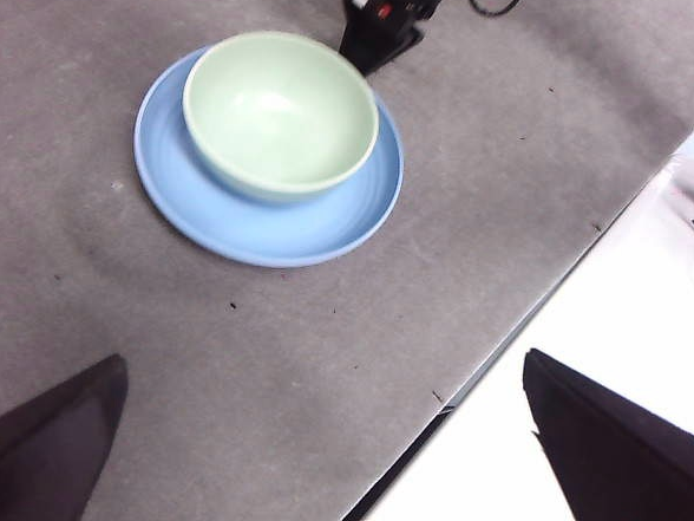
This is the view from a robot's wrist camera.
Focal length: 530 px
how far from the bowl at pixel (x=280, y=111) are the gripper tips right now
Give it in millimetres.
around 355 millimetres
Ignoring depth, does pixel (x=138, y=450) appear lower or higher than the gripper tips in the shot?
lower
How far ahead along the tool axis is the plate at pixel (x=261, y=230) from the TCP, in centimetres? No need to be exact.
around 27 centimetres
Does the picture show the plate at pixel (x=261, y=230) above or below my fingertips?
above
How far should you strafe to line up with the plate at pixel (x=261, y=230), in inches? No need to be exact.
left 2 inches
